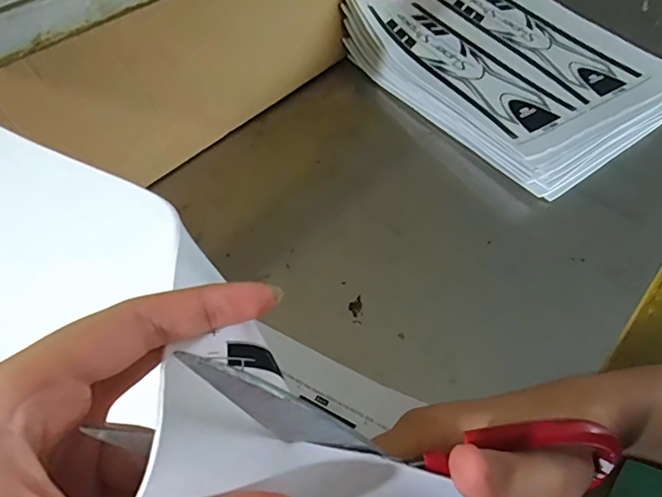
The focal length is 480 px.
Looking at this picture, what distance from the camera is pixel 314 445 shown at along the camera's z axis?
146mm

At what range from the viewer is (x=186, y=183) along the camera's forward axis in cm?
48.8

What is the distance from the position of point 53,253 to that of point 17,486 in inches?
7.94

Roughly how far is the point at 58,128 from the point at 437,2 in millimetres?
473

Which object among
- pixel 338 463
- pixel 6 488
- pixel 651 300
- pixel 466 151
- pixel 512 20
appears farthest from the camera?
pixel 512 20

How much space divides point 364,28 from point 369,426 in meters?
0.461

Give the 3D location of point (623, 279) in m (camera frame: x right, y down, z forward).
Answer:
(0.254, 0.027, 0.398)

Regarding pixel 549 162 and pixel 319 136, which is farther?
pixel 319 136

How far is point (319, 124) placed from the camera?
1.800 feet

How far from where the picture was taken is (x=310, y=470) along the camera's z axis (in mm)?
144

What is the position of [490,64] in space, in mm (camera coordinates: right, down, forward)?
(183, -209, 552)

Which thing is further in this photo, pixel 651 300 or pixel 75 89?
pixel 75 89

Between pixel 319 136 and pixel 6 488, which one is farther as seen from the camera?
pixel 319 136

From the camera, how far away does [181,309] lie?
0.499 ft

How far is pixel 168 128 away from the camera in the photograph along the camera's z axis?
481 millimetres

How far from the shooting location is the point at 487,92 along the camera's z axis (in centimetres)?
52.1

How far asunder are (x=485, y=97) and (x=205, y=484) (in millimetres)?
491

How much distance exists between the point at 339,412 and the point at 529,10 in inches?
21.91

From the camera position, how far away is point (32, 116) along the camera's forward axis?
420 mm

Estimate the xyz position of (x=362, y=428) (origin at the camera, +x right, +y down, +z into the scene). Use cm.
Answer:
(2.2, 12.6, 33.2)

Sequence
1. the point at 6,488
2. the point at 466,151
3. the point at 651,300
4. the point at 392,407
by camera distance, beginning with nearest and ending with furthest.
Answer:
1. the point at 6,488
2. the point at 392,407
3. the point at 651,300
4. the point at 466,151

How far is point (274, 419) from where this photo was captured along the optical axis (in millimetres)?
145

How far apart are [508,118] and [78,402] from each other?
1.541 feet
